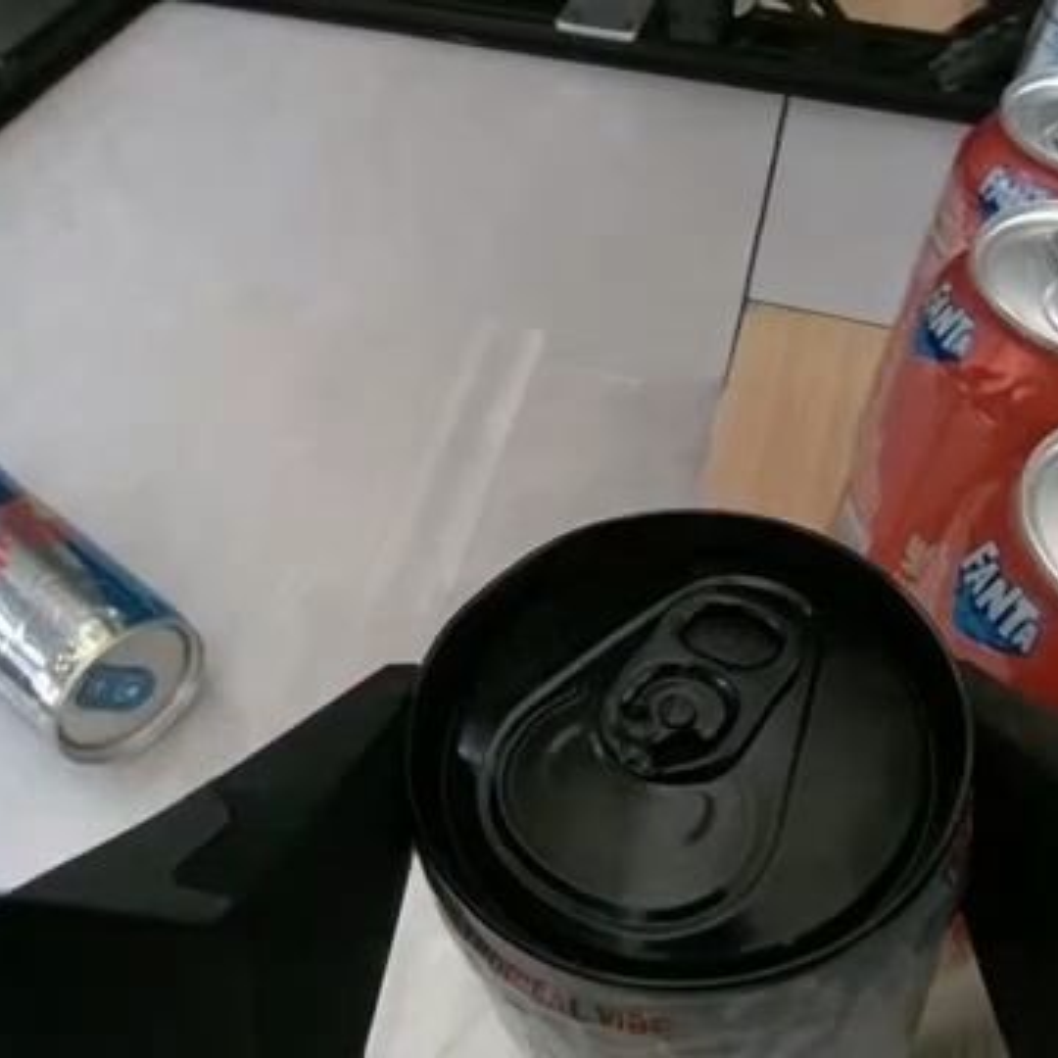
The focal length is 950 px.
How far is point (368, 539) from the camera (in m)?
0.363
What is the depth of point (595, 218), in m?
0.490
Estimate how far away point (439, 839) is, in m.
0.086
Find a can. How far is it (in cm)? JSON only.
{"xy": [686, 733], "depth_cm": 8.9}
